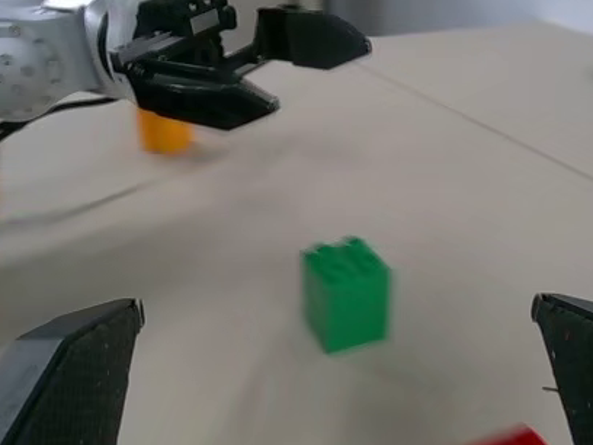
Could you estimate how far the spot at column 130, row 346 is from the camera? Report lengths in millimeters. 96 millimeters.
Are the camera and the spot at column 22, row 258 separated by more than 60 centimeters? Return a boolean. False
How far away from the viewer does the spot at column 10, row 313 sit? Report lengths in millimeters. 293 millimeters.
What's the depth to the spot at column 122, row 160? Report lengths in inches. 18.3 inches.
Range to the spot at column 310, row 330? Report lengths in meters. 0.272 meters.
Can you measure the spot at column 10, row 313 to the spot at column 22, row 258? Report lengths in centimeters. 5.5 centimeters.
